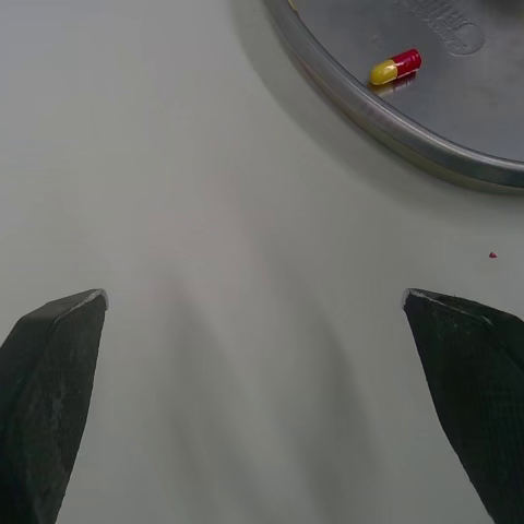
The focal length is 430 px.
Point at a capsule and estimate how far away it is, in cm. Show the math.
Pixel: (406, 62)
Edge pixels: (370, 78), (420, 57)
Apparent span = √((420 − 370)² + (78 − 57)²) = 54 px
Real span ≈ 1.9 cm
Distance = focal length × real span ÷ apparent span = 430 × 1.9 ÷ 54 = 15.1 cm
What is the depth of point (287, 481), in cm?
12.1
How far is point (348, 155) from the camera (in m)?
0.147
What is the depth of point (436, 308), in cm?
8.8
